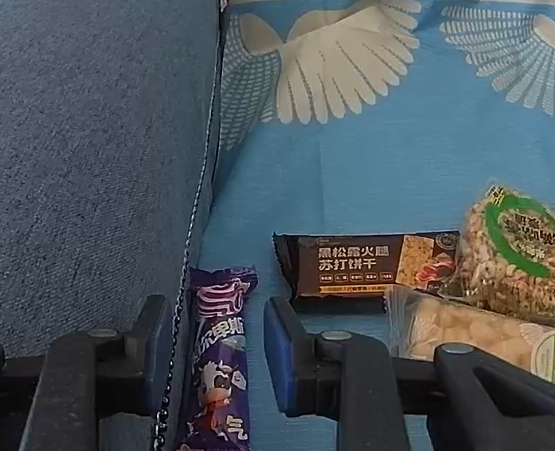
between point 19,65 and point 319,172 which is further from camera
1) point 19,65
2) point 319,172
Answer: 2) point 319,172
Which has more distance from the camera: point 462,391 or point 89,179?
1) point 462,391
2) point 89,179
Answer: 2) point 89,179
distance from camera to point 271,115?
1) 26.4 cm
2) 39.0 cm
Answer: 2) 39.0 cm
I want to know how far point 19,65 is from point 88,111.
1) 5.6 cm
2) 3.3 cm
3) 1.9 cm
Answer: 2) 3.3 cm
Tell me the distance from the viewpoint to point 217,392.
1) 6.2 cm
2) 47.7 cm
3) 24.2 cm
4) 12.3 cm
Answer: 3) 24.2 cm
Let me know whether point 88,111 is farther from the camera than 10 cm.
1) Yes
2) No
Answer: 1) Yes
